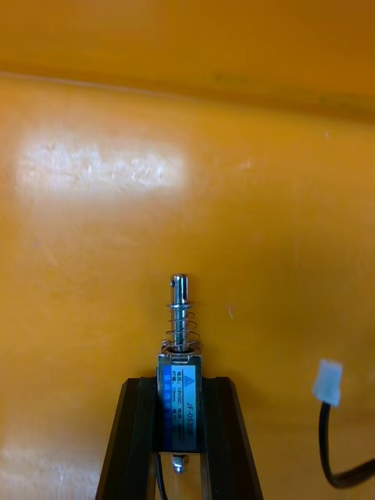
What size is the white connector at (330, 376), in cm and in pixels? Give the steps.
True size ≈ 1.4 cm
Endpoints: (324, 402), (334, 362)
Apparent size = √((334 − 324)² + (402 − 362)²) = 41 px
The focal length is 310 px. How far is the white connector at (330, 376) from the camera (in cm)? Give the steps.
Depth = focal length × true size / apparent size = 310 × 1.4 / 41 = 10.6 cm
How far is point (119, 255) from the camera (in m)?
0.10
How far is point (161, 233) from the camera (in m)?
0.10
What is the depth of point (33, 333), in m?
0.11
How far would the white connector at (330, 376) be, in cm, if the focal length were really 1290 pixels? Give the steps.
Depth = focal length × true size / apparent size = 1290 × 1.4 / 41 = 44.0 cm
